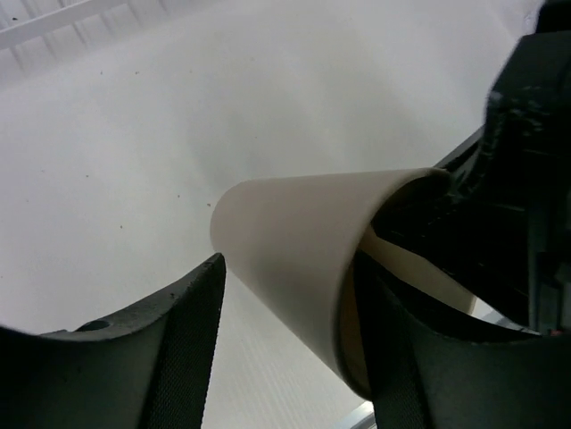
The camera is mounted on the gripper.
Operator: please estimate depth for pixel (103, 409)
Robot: 63 mm
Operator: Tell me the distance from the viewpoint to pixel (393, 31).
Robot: 365 mm
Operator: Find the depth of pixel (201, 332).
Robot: 117 mm
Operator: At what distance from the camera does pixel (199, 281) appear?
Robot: 115 mm
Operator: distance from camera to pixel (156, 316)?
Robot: 83 mm
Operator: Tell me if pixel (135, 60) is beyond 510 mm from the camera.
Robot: no
